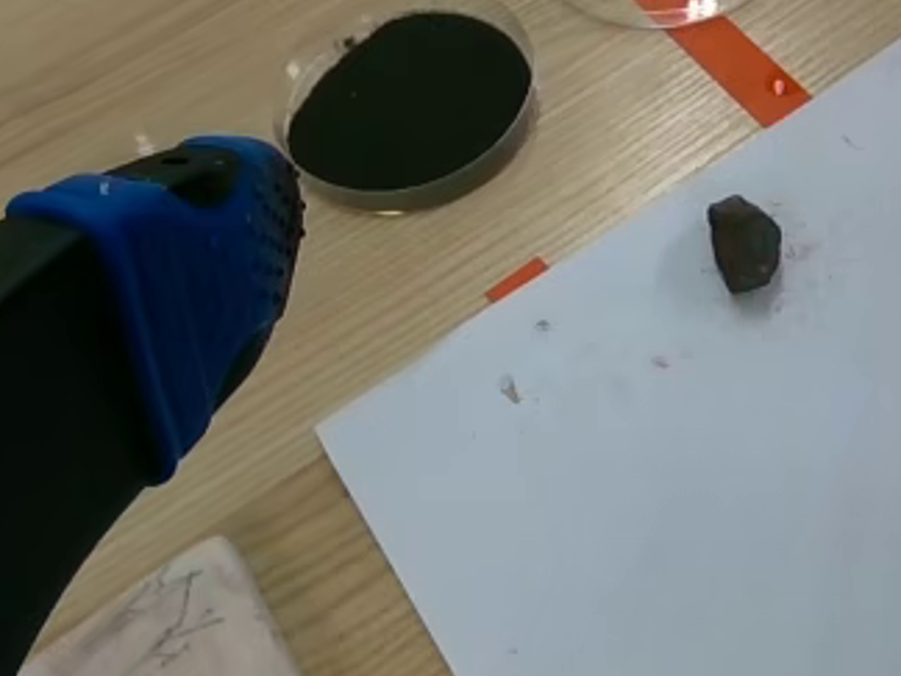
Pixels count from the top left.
the dark rock - width = 1.9 cm
the dark rock tip-to-tip length = 2.8 cm
camera-to-white paper distance = 28.5 cm
